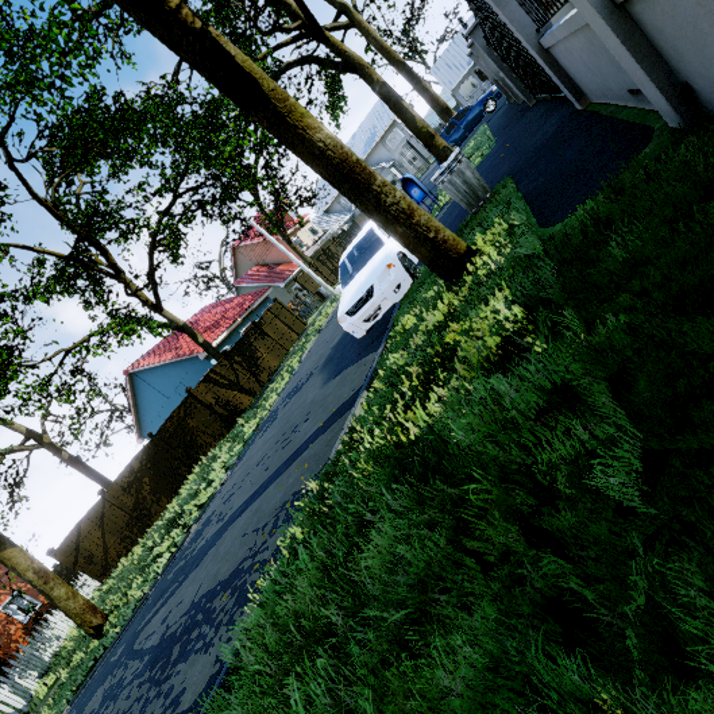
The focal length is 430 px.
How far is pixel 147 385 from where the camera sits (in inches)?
1146

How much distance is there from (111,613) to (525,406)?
40.2ft

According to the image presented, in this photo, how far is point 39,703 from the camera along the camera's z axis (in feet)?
34.9

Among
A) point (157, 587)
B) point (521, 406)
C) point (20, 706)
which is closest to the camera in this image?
point (521, 406)

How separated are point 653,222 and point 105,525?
68.0 feet

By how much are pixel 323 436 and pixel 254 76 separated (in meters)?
4.46

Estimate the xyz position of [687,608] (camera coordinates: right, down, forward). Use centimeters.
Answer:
(106, 80, 133)

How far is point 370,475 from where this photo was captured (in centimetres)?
343

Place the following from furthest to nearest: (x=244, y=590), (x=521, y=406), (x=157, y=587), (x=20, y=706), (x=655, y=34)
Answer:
(x=20, y=706)
(x=157, y=587)
(x=244, y=590)
(x=655, y=34)
(x=521, y=406)

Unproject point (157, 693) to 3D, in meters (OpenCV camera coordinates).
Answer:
(-2.17, 3.66, 4.59)

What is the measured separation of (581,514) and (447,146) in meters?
16.0

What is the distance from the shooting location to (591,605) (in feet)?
4.44

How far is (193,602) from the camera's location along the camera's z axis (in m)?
5.84

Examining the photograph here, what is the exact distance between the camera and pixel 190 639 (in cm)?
490

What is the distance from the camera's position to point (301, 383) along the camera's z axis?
12.1 m

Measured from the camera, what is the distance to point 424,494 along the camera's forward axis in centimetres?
279

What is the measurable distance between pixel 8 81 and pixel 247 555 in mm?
14587

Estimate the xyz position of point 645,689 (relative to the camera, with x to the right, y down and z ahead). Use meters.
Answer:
(0.79, 0.91, 1.13)

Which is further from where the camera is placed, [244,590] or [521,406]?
[244,590]

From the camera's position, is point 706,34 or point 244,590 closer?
point 706,34

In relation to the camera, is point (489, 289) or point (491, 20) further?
point (491, 20)

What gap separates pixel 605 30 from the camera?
3332 millimetres

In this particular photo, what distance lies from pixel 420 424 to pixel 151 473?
18061mm
